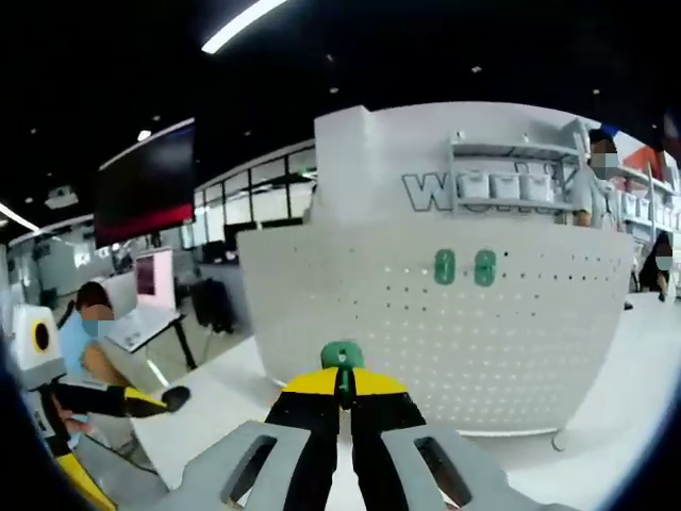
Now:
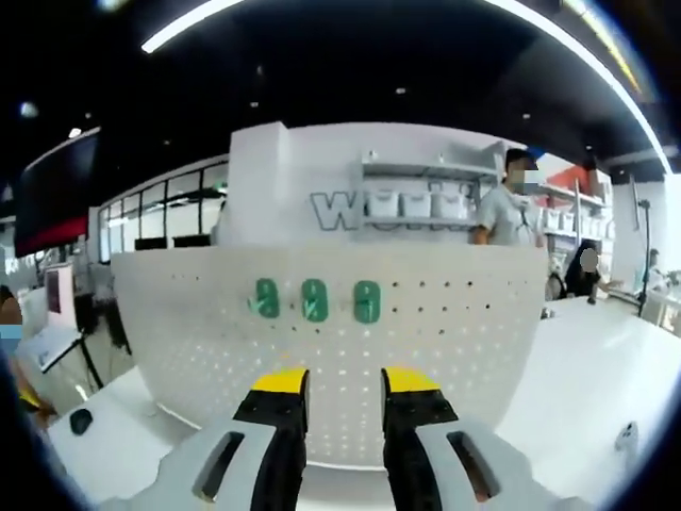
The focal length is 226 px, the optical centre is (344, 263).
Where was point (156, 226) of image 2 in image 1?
[243, 212]
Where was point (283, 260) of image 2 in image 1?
[462, 233]
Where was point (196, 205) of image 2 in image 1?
[282, 191]
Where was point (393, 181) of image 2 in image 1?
[480, 162]
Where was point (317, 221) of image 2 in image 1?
[410, 203]
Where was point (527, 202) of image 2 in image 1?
[610, 188]
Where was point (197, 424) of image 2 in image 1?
hidden
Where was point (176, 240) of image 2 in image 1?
[264, 224]
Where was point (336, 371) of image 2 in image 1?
[491, 329]
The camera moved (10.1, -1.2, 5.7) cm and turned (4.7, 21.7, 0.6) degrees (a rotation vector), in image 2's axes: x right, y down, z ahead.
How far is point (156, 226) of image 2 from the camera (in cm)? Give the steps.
In image 1: (243, 212)
Lens distortion: too large to triangulate
Depth ≈ 342.7 cm
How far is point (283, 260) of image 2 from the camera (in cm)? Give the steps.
In image 1: (462, 233)
Lens distortion: too large to triangulate
Depth ≈ 21.9 cm
